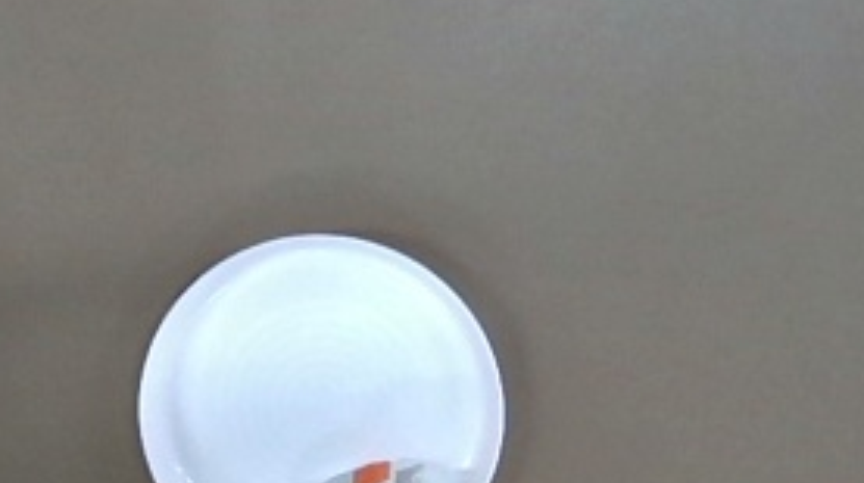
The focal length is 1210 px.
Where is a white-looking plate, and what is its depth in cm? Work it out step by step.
Position in the image: (319, 356)
Edges: (141, 411), (503, 411)
Size in pixels = 503 - 141 = 362 px
Physical size ≈ 18.3 cm
Depth = focal length · physical size / size in pixels = 1210 · 18.3 / 362 = 61.2 cm
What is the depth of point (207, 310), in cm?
60.9
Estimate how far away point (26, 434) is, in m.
0.636
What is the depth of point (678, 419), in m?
0.621
